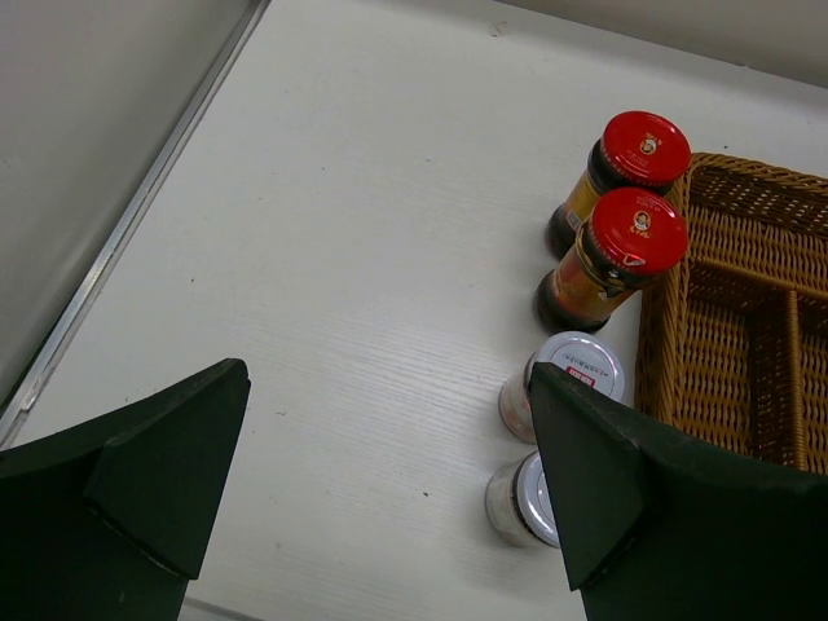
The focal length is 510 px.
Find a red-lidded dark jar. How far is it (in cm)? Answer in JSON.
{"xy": [642, 152], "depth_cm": 36.3}
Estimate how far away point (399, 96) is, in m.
0.541
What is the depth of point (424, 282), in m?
0.455
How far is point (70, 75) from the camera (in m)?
0.419
